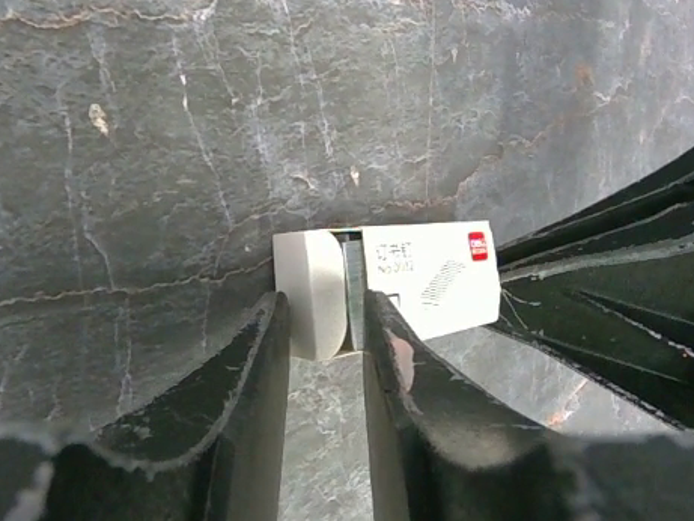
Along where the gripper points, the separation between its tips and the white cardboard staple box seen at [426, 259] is 2.0 centimetres.
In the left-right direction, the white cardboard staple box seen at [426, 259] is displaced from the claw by 2.6 centimetres right.
